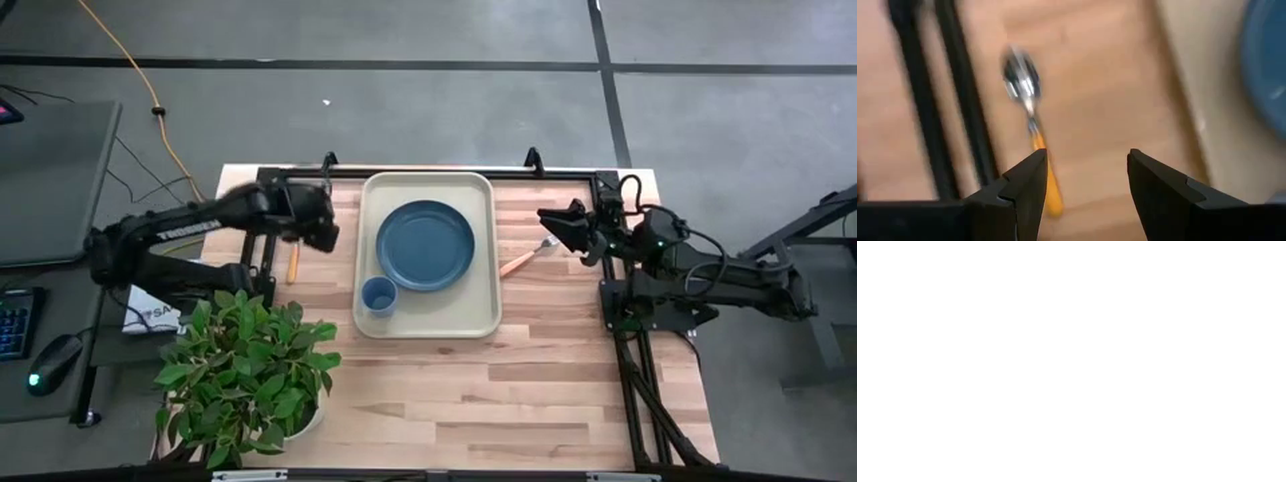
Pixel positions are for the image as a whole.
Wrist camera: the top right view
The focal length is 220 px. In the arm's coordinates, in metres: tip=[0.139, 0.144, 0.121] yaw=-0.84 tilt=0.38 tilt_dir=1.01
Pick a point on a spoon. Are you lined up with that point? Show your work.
Spoon: pixel (1028, 100)
Going straight down, the gripper lands at: (1095, 140)
Error right in the image ≈ -0.077 m
Error up in the image ≈ 0.046 m
Image right, in the arm's axes = (cos(yaw), sin(yaw)) = (cos(-0.84), sin(-0.84)) = (0.667, -0.745)
Image up, in the arm's axes = (-sin(yaw), cos(yaw)) = (0.745, 0.667)
Move = error right × image right + error up × image up = -0.077 × (0.667, -0.745) + 0.046 × (0.745, 0.667) = (-0.017, 0.088) m
Goal = tip + move = (0.139, 0.144) + (-0.017, 0.088) = (0.122, 0.232) m
Distance to move = √((-0.017)² + 0.088²) = 0.090 m
Lined up (within 0.02 m)? 0.090 ≥ 0.02, so no
